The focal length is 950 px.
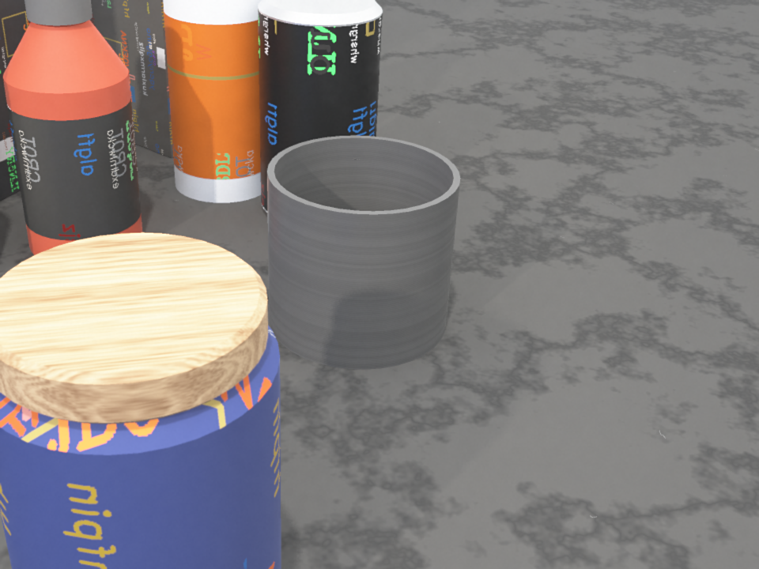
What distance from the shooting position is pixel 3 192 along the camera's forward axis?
0.55 meters

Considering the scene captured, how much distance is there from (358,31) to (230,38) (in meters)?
0.08

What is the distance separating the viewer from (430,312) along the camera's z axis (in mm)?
430

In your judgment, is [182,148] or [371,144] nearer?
[371,144]

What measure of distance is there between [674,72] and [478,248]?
0.40 metres

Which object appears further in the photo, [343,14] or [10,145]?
[10,145]

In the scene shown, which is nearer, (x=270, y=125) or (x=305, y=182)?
(x=305, y=182)

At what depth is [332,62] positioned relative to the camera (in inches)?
19.32

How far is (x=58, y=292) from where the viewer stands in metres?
0.24

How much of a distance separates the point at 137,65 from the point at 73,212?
161 mm

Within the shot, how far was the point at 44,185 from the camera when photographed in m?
0.47

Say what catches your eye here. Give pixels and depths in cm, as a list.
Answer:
- mug (360, 259): 39.9 cm
- jar (138, 408): 22.1 cm

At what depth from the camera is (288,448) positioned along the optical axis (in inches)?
14.92

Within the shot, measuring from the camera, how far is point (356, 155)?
464mm

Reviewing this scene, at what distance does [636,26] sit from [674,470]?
685 millimetres

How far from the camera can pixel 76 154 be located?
0.46 m

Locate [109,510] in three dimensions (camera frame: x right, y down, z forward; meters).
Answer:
(-0.065, 0.055, 0.231)

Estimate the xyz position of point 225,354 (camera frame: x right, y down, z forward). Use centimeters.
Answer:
(-3.7, 1.7, 22.9)
